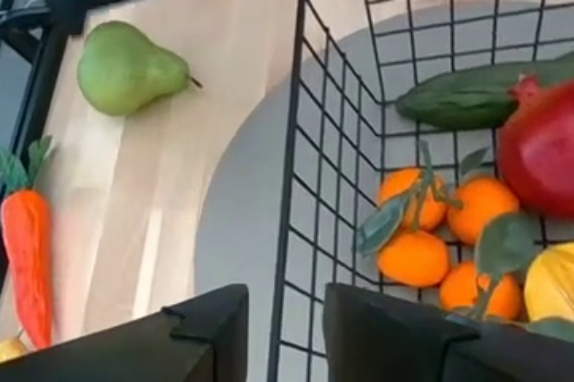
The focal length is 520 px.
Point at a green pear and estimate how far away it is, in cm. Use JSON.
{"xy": [132, 73], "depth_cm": 46.5}
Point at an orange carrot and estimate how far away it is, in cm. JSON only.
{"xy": [22, 205], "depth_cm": 48.7}
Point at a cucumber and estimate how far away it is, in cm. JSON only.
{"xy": [460, 100], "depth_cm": 36.4}
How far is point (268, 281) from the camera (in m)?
0.405
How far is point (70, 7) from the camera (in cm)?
32.9
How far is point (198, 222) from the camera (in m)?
0.449
